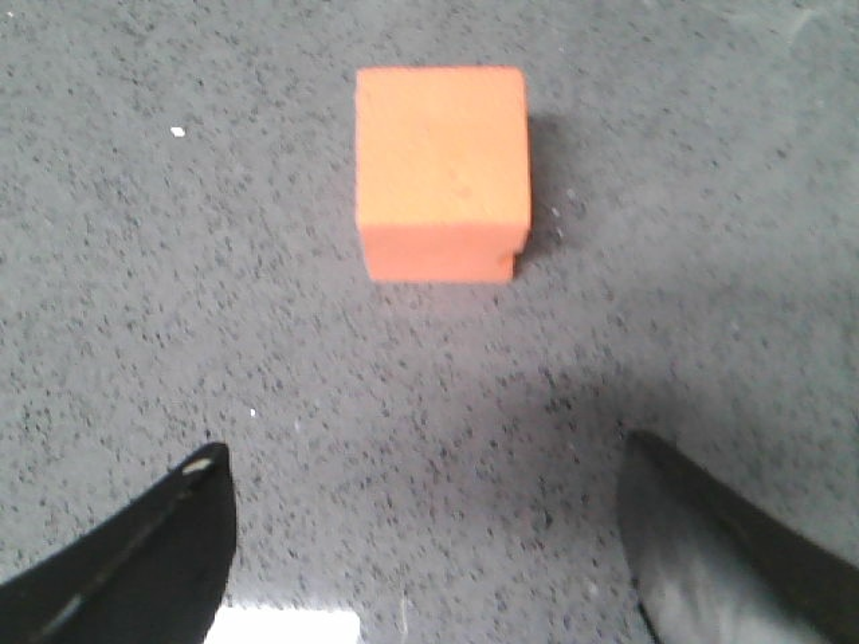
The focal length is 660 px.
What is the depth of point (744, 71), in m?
0.292
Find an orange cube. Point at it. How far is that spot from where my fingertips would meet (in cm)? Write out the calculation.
Where the fingertips would meet: pixel (438, 486), depth ≈ 11.7 cm
Orange cube: pixel (443, 193), depth ≈ 21.4 cm
Forward = object depth − fingertip depth = 21.4 − 11.7 = 9.7 cm
Right of the fingertips ≈ 0.2 cm
Down from the fingertips ≈ -6.9 cm
Straight-line distance = √(forward² + right² + down²) = √(9.7² + 0.2² + (-6.9)²) = 11.9 cm
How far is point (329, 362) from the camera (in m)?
0.258
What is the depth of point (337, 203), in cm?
27.7
